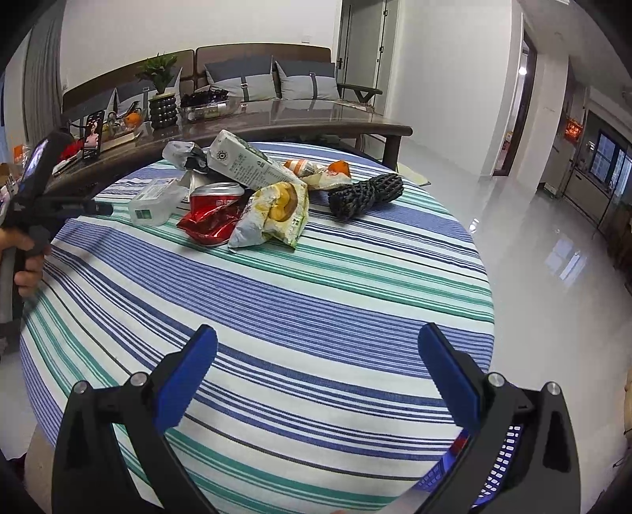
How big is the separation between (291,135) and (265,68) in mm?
1626

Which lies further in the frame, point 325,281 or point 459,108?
point 459,108

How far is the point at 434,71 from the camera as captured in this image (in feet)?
5.799

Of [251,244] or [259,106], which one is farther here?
[259,106]

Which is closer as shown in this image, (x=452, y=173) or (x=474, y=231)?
(x=474, y=231)

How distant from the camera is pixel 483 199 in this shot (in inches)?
63.05

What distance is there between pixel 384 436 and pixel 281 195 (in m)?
0.223

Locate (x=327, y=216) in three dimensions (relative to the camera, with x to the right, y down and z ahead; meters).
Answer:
(0.014, -0.056, 0.298)

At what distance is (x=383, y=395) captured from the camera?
142mm

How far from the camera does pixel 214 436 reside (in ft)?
0.363

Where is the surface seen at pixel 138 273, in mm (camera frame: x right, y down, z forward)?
(-183, 12, 201)

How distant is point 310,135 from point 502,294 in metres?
1.036

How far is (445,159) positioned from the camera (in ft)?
7.330

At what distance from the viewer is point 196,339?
0.092m

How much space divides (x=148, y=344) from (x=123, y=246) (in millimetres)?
154

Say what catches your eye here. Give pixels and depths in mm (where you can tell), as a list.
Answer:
- yellow-and-white snack bag (276, 213): 229 mm
- black foam net sleeve (365, 195)
- clear plastic box (156, 202)
- grey crumpled wrapper (181, 154): 228 mm
- long milk carton (246, 168): 251 mm
- crushed red can (211, 215): 223 mm

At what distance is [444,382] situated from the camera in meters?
0.079

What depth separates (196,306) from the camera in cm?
18.3
